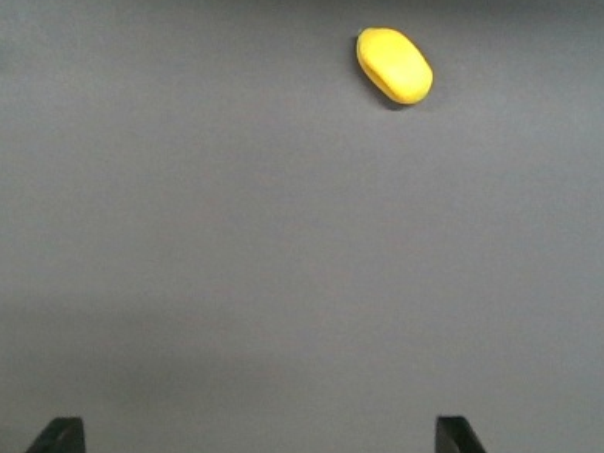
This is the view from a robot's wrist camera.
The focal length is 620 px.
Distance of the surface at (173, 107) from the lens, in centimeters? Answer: 56.7 centimeters
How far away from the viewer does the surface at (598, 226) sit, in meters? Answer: 0.609 meters
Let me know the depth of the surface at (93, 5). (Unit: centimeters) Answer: 54.8 centimeters
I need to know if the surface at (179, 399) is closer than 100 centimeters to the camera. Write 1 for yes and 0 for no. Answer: 1
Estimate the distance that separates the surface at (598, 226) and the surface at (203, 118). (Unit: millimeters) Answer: 398 millimeters
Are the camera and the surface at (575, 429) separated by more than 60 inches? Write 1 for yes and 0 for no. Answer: 0
